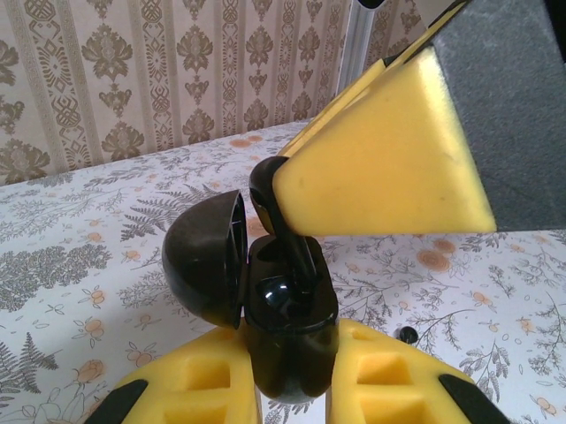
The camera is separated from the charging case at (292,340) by 6 centimetres.
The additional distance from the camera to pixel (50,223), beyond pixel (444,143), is 35 centimetres.
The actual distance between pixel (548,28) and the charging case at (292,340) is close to 8 centimetres.
